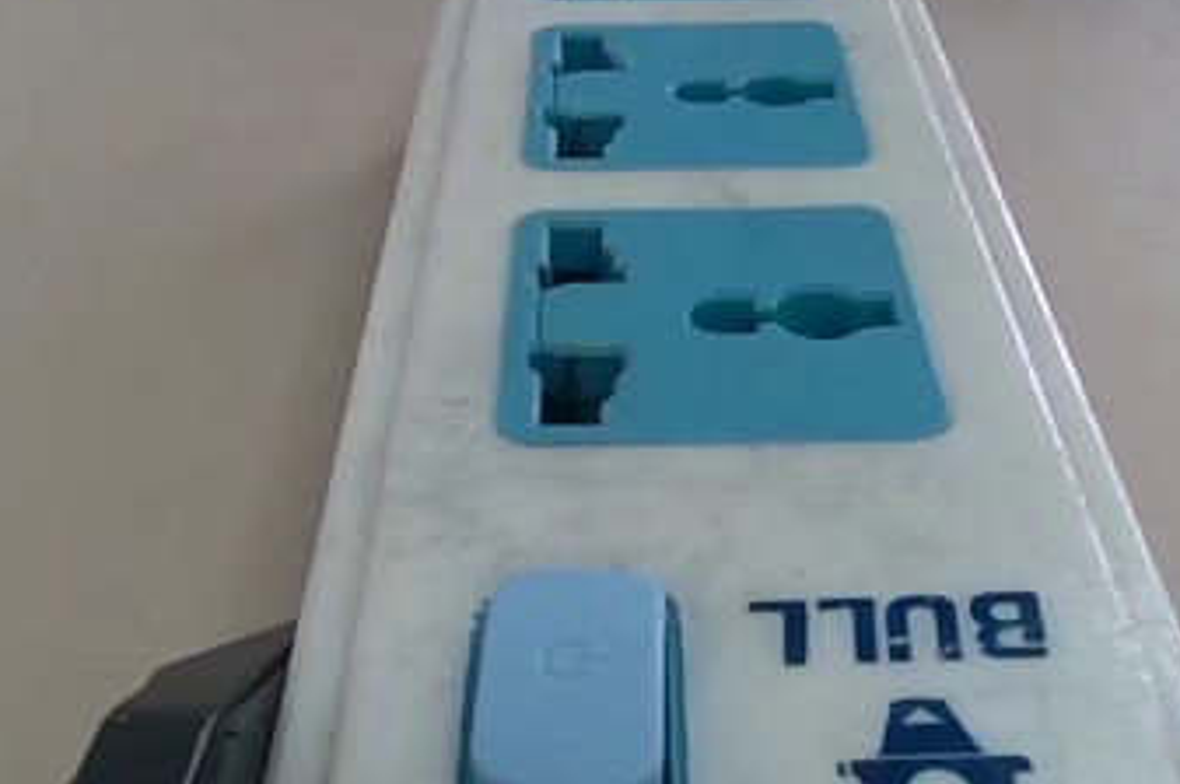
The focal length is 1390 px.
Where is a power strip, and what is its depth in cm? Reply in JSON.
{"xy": [733, 530], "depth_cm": 9.3}
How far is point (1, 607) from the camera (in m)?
0.14
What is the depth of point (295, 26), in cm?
23.6
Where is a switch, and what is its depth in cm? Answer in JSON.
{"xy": [568, 666], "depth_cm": 8.1}
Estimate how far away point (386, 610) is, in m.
0.09
